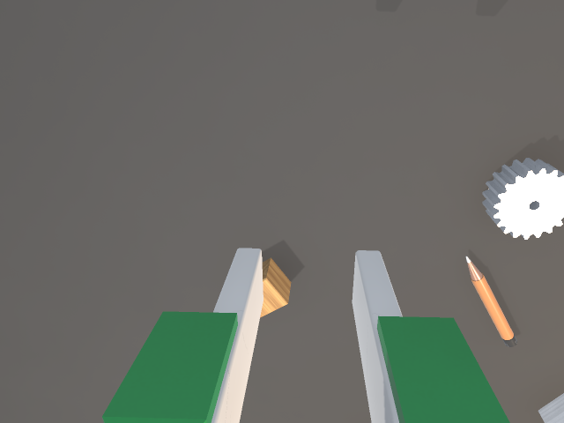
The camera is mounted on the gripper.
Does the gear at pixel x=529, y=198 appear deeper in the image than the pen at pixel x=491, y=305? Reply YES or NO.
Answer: NO
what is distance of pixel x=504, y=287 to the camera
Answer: 27.4 cm
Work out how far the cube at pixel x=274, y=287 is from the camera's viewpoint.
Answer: 26.4 cm
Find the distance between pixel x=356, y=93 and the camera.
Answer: 22.5 cm
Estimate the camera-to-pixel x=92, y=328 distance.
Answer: 33.6 cm
